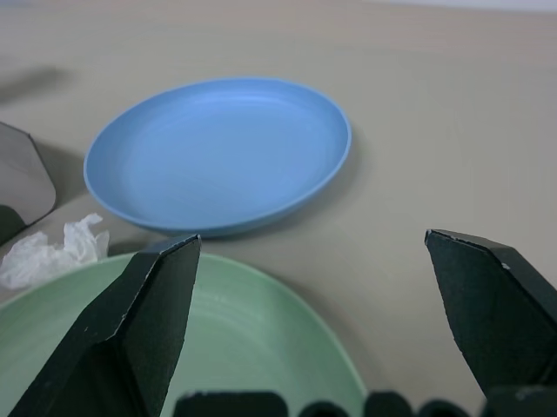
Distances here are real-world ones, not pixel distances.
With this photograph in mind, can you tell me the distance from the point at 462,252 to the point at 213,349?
0.11 metres

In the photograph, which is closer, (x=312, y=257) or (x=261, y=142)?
(x=312, y=257)

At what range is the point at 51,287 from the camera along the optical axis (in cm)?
15.9

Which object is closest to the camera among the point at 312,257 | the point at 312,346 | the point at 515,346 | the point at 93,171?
the point at 515,346

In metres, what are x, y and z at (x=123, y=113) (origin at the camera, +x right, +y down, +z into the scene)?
(-0.117, -0.075, 0.265)

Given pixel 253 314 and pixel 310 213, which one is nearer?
pixel 253 314

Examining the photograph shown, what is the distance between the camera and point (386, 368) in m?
0.14

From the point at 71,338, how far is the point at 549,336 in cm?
8.5

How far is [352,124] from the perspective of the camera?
26.9cm

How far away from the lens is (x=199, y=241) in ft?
0.34

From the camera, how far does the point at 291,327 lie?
146 millimetres

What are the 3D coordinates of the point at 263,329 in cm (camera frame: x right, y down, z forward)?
(-0.5, 5.4, 15.2)

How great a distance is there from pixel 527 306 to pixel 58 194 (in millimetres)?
259

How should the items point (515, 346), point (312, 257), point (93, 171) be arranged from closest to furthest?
point (515, 346)
point (312, 257)
point (93, 171)

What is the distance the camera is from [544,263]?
0.554ft

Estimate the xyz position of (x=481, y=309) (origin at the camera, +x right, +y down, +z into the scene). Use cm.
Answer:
(4.7, 2.3, 7.7)

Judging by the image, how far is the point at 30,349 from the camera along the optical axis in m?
0.16

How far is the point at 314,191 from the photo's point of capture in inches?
7.63

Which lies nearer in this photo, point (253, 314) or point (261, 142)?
point (253, 314)

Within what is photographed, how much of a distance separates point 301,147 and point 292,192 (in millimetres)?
51

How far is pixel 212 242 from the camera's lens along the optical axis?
0.635ft

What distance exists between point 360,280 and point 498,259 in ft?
0.33
